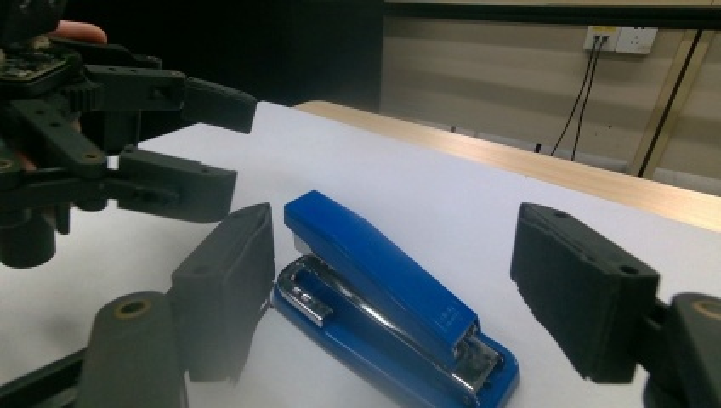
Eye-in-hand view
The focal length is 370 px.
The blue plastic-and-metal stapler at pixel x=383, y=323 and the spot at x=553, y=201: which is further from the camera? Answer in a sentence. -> Of the blue plastic-and-metal stapler at pixel x=383, y=323 and the spot at x=553, y=201, the one farther from the camera is the spot at x=553, y=201.
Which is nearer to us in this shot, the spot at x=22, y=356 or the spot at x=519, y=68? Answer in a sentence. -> Of the spot at x=22, y=356 and the spot at x=519, y=68, the camera is closer to the spot at x=22, y=356.
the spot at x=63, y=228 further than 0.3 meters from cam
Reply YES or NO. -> NO
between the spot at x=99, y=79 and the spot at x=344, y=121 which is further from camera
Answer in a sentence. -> Out of the spot at x=99, y=79 and the spot at x=344, y=121, the one further from the camera is the spot at x=344, y=121.
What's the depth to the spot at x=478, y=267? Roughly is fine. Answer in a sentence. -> The spot at x=478, y=267 lies at roughly 0.24 meters from the camera.
